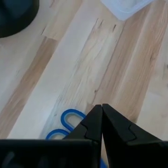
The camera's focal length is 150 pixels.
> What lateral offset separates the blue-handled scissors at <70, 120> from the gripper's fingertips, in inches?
left 1.5
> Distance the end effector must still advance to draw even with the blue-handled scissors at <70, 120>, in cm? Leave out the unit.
10.7
